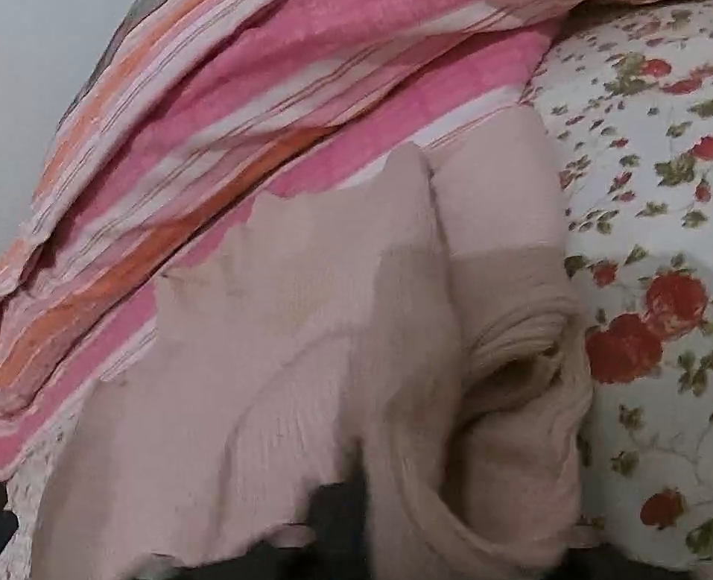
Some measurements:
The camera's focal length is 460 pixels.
### Could you check if the surface at x=436, y=564 is closer to the camera than 100 millimetres?
Yes.

### Is the surface at x=565, y=124 further away from the camera than the surface at x=346, y=553?
Yes.

### How far into the scene is the surface at x=592, y=146, counting from the camera? [millimeters] Leave out the unit.
179

### From where this photo was taken, how far away is the surface at x=545, y=132? [millimeters] Leave out the unit.
209

